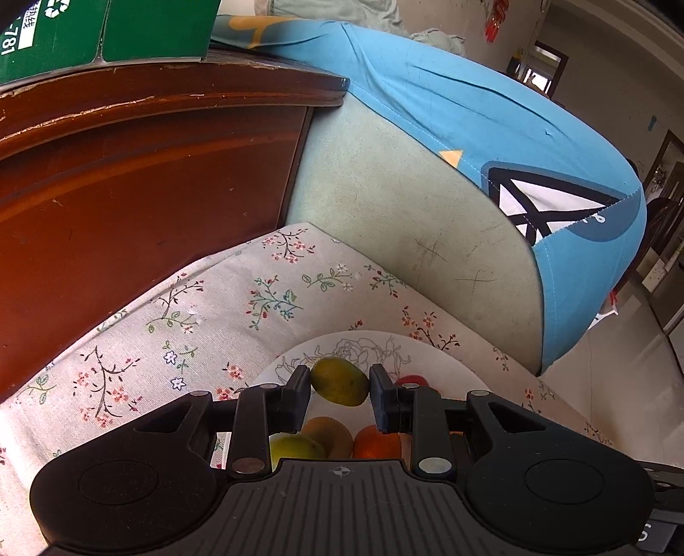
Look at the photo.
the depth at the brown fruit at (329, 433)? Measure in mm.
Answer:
158 mm
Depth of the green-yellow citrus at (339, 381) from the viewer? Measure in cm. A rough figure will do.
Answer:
14 cm
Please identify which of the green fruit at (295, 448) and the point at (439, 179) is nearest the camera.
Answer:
the green fruit at (295, 448)
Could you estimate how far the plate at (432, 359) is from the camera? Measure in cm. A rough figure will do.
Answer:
24 cm
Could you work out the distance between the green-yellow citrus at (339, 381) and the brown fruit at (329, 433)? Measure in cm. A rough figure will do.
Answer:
4 cm
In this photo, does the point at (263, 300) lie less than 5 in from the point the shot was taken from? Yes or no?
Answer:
no
